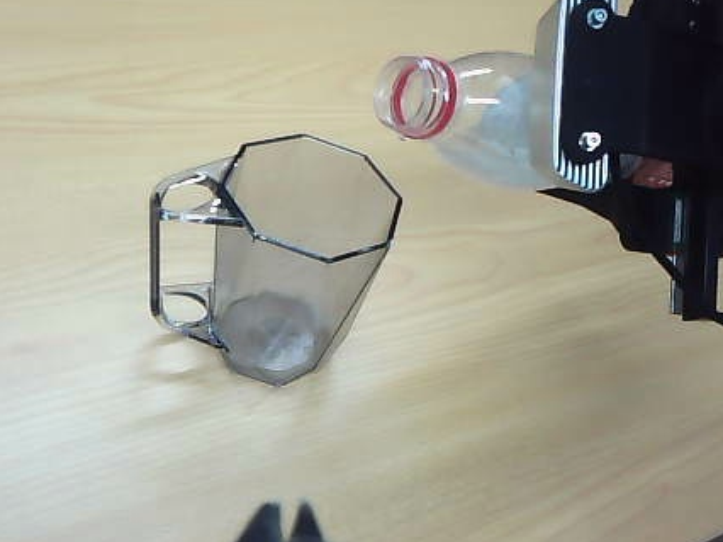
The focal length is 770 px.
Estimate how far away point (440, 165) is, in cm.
55.2
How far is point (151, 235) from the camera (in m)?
0.329
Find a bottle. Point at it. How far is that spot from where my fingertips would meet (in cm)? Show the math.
Where the fingertips would meet: at (285, 535), depth ≈ 9.5 cm
Bottle: at (476, 106), depth ≈ 30.8 cm
Forward = object depth - fingertip depth = 30.8 - 9.5 = 21.3 cm
Right of the fingertips ≈ 5.5 cm
Down from the fingertips ≈ -8.6 cm
Distance = sqrt(forward^2 + right^2 + down^2) = sqrt(21.3^2 + 5.5^2 + (-8.6)^2) = 23.6 cm
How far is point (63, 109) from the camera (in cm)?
48.9
